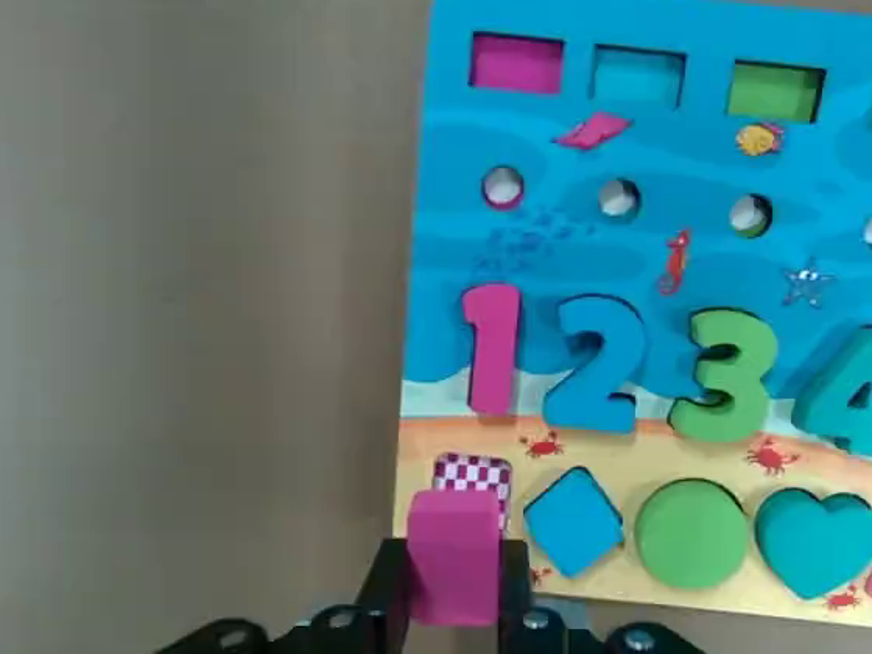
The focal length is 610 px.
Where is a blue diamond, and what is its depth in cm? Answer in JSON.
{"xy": [572, 519], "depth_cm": 17.7}
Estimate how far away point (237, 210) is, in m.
0.17
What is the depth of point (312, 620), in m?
0.11
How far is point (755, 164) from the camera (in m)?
0.16
